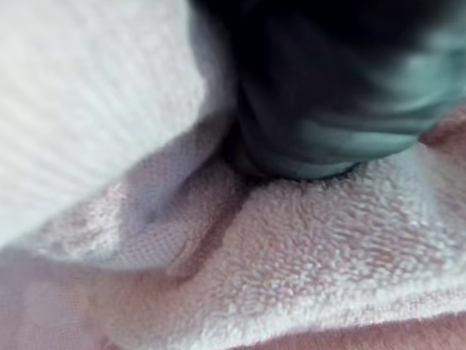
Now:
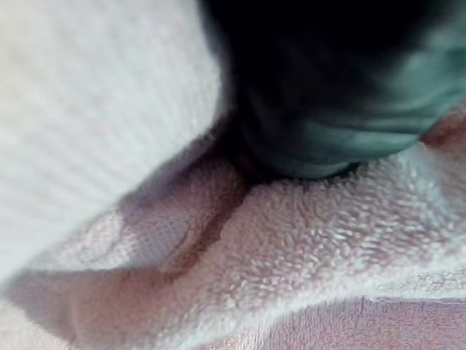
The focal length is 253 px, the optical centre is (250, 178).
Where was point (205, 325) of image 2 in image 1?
moved
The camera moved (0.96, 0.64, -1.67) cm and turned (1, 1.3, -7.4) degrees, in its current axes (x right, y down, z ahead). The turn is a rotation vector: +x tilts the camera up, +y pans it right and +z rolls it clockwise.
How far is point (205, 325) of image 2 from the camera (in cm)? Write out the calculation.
Match in image 1: it moved, so can't triangulate
Depth ≈ 6.1 cm
